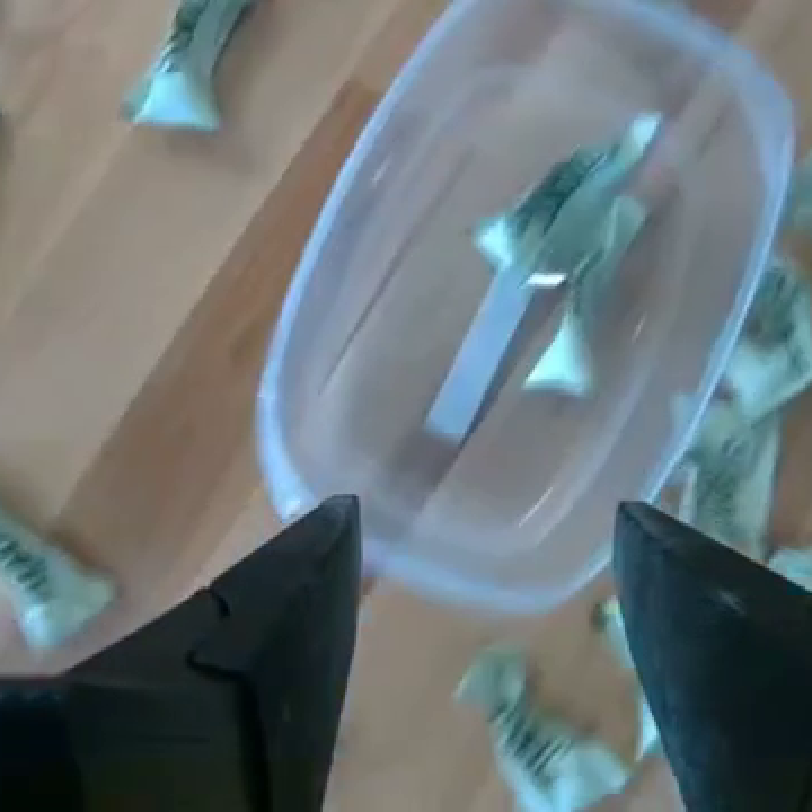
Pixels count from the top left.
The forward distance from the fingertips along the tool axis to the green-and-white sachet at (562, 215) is 12.7 cm.
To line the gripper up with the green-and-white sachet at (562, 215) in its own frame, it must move 3.7 cm up.
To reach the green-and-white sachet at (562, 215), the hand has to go right.
